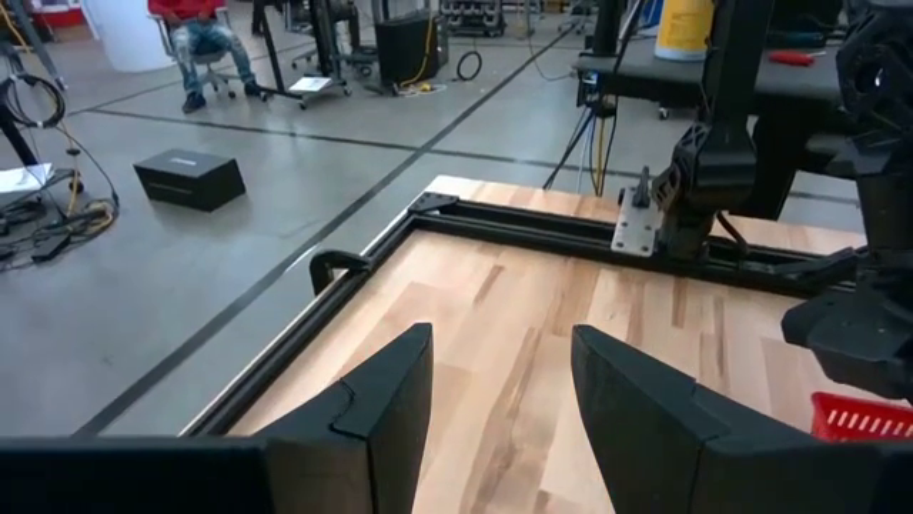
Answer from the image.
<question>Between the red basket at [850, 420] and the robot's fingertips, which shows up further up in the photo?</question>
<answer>the robot's fingertips</answer>
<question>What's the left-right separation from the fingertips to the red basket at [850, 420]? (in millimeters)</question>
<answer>287 to the right</answer>
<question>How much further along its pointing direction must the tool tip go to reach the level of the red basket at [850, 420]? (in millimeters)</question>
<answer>191</answer>
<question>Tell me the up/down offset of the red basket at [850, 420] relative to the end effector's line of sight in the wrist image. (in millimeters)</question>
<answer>178 down</answer>
